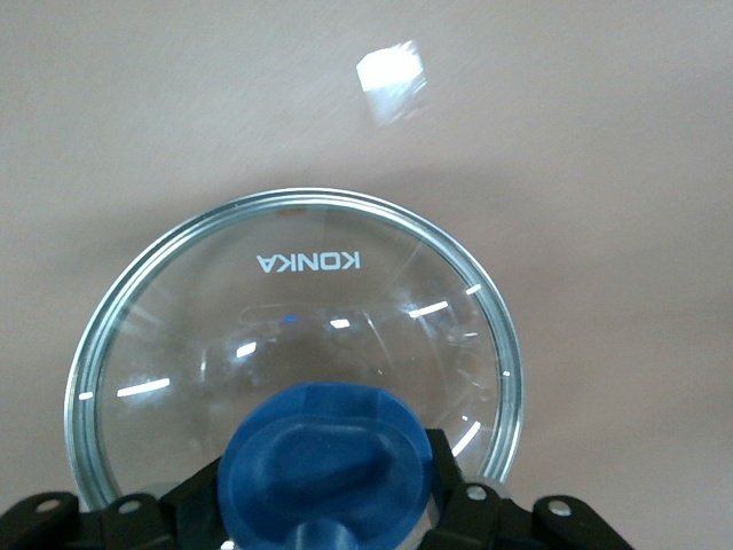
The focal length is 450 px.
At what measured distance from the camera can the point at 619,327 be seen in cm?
25.9

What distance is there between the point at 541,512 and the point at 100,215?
0.685 ft

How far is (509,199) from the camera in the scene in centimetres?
22.9

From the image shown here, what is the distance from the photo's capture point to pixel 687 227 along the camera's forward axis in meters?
0.247

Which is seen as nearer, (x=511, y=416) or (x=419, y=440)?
(x=419, y=440)

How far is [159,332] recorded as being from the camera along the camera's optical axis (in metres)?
0.206

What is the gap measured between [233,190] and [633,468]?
0.302 m

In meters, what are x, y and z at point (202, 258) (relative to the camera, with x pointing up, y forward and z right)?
(0.010, 0.201, -0.076)

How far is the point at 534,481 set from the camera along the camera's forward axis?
0.282 m

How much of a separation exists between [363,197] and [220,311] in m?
0.089

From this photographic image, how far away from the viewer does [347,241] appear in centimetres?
20.6

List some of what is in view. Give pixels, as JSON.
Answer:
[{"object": "glass lid", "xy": [292, 344]}]

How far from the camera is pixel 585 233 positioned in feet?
0.786

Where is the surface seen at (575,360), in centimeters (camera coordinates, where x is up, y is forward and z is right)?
(-4.8, 26.1, 12.2)

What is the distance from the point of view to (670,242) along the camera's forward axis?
248mm

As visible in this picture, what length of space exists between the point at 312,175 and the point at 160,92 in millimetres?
74

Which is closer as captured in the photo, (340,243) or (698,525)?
(340,243)

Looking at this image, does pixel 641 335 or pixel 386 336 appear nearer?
pixel 386 336
